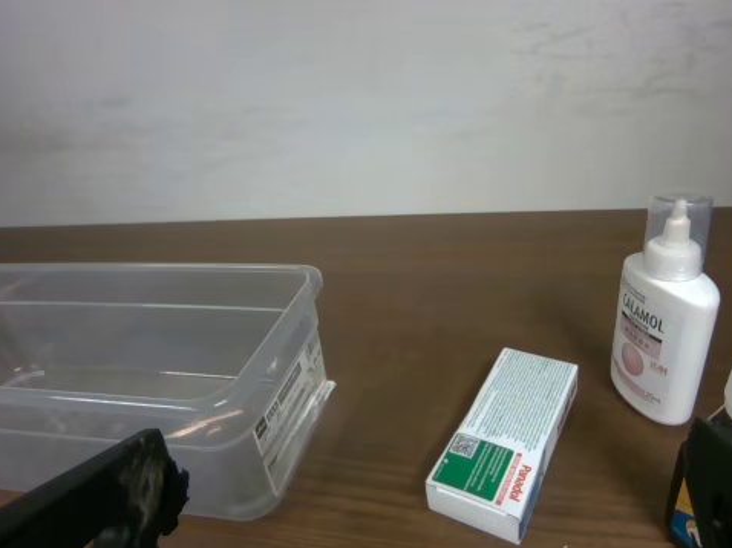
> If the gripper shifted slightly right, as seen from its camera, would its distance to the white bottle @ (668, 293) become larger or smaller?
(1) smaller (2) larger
1
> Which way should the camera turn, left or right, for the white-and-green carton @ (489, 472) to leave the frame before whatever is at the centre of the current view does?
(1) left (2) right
1
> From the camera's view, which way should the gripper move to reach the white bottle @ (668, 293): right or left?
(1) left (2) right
2
